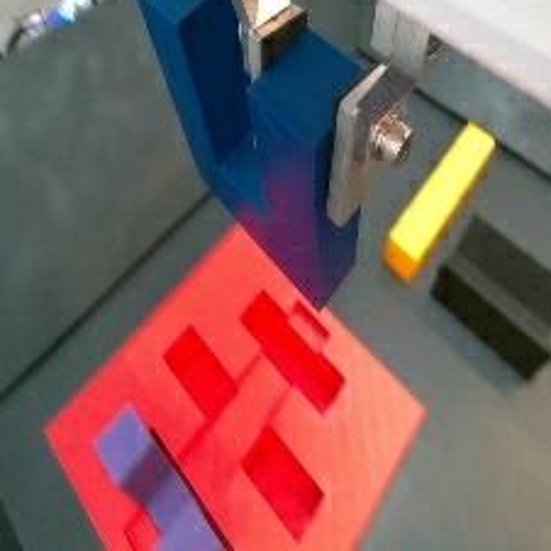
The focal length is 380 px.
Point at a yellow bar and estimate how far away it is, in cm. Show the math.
Position in the image: (437, 203)
Opposite edges: (393, 266), (483, 132)
Span in pixels = sqrt((483 - 393)**2 + (266 - 132)**2) = 161 px
Actual span ~ 20.1 cm
Depth = focal length * actual span / span in pixels = 380 * 20.1 / 161 = 47.4 cm
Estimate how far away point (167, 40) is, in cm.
17.0
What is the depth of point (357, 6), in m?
0.640
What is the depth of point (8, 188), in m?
0.382
